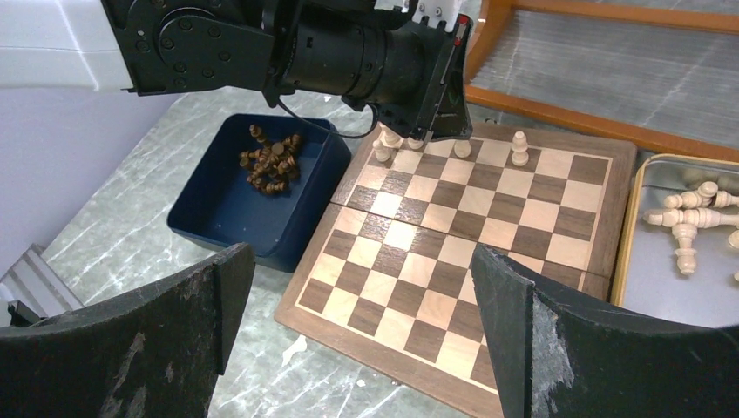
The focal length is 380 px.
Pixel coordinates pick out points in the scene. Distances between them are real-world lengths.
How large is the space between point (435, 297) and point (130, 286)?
0.428m

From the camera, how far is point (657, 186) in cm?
35.6

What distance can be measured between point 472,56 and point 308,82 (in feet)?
1.012

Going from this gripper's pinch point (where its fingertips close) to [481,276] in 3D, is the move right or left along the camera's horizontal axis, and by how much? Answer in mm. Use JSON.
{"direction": "right", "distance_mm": 43}

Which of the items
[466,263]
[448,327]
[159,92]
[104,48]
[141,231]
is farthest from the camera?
[141,231]

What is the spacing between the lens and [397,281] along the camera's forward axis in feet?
1.221

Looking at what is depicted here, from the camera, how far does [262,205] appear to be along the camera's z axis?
20.11 inches

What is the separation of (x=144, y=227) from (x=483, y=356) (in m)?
0.516

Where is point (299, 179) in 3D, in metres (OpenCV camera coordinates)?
(-0.104, -0.037, 0.511)

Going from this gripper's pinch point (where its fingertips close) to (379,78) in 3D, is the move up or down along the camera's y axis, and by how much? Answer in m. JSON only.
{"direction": "up", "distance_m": 0.109}

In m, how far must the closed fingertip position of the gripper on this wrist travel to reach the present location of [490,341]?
0.056

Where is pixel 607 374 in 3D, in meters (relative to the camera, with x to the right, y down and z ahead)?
(0.039, 0.028, 0.063)

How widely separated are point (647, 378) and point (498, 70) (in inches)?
19.52

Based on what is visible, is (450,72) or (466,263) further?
(466,263)

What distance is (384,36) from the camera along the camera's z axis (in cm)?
25.9

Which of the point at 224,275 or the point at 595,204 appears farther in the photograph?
the point at 595,204

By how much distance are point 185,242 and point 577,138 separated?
19.98 inches

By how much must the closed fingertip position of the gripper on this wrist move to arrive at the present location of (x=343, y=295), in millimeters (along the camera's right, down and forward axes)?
(-27, 71, 234)

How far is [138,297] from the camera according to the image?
0.093 metres

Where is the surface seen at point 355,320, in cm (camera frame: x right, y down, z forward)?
(-2.1, 11.1, 36.7)

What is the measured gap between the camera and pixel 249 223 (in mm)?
503

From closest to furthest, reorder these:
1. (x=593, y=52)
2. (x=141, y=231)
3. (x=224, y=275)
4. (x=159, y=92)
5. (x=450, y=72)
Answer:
(x=224, y=275)
(x=159, y=92)
(x=450, y=72)
(x=593, y=52)
(x=141, y=231)

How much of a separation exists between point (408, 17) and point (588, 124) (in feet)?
0.756

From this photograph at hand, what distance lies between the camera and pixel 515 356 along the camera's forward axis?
10.4 cm

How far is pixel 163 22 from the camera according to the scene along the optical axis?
18.7 cm

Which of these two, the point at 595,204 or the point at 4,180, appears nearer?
the point at 595,204

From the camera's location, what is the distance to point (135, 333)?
7.8 cm
